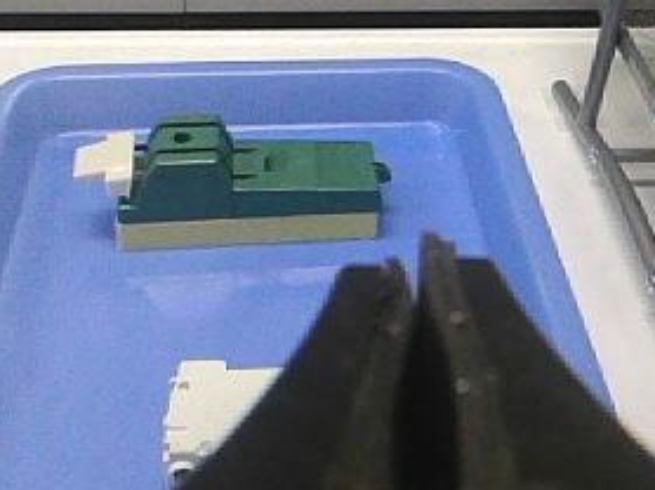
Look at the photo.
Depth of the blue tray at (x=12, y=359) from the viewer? 48.8 cm, roughly.
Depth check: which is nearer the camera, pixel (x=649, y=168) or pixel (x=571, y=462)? The closer one is pixel (x=571, y=462).
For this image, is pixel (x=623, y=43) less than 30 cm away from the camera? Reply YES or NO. NO
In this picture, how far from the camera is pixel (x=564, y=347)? I'd estimate 45.4 cm.
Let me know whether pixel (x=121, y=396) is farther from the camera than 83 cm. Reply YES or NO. NO
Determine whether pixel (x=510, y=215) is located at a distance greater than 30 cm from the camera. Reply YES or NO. YES
